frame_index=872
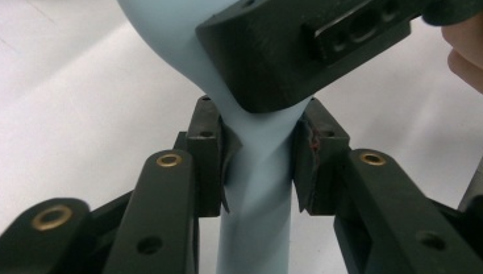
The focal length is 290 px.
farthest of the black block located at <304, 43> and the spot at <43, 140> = The spot at <43, 140>.
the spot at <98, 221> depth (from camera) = 0.06m.
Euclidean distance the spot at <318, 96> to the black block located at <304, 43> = 0.14m.
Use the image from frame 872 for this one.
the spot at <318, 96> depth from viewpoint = 0.19m.
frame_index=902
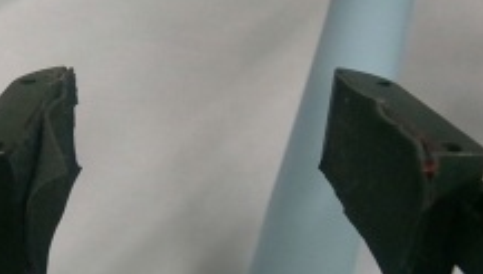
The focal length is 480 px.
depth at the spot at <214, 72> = 0.21m.
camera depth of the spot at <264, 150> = 0.20m.
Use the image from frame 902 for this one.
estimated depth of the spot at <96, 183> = 0.17m.
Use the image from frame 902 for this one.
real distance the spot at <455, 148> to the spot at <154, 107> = 0.13m.
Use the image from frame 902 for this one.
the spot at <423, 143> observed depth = 0.08m.
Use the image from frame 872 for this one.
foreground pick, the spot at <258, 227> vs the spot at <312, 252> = The spot at <258, 227>.
